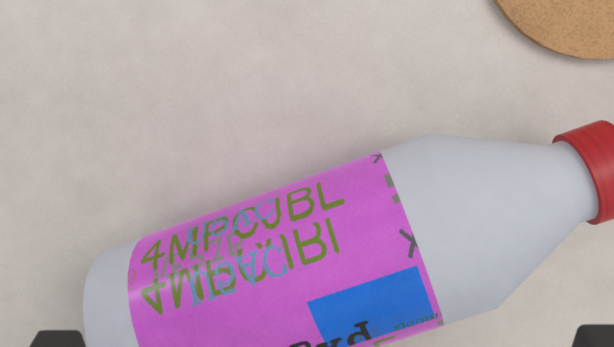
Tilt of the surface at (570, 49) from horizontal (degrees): 0
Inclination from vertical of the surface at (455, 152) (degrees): 26
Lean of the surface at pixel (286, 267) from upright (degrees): 62
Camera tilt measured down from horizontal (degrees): 78
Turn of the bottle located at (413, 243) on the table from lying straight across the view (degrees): 21
